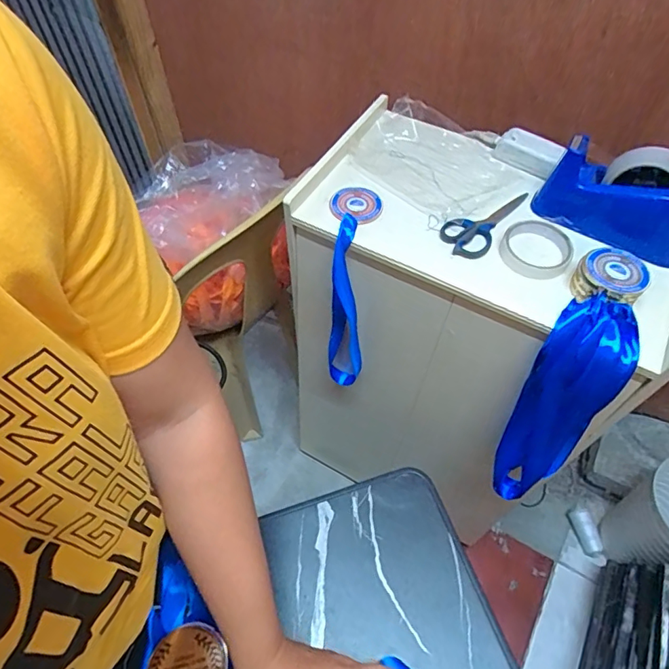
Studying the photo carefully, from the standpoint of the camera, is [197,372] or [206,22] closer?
[197,372]

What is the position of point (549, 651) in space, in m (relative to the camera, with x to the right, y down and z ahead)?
(0.497, 0.734, 1.144)

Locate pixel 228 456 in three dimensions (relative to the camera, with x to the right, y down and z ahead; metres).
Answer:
(-0.082, 0.095, 0.385)

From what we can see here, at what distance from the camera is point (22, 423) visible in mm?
242

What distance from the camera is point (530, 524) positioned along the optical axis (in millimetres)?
1282

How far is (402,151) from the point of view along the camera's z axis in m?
0.806

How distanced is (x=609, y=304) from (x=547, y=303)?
0.098 meters

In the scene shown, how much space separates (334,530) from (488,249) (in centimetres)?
41.5

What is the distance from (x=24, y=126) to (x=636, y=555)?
4.203 feet

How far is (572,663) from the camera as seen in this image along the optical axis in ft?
3.794

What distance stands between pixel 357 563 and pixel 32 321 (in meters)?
0.461

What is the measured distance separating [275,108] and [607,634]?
1416 mm

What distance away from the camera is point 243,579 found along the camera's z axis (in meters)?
0.396

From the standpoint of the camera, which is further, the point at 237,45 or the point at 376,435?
the point at 237,45

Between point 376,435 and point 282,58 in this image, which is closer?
point 376,435

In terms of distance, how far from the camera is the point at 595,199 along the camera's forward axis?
681 mm

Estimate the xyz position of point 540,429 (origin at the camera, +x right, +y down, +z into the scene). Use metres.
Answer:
(0.290, 0.134, 0.697)

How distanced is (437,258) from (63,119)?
525mm

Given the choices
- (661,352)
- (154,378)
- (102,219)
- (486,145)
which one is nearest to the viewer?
(102,219)

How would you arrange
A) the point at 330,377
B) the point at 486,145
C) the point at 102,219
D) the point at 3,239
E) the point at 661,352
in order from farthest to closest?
the point at 330,377, the point at 486,145, the point at 661,352, the point at 102,219, the point at 3,239

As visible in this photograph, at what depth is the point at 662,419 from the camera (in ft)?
4.166

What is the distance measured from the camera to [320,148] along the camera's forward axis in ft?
4.157

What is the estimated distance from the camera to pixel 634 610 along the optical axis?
0.987m
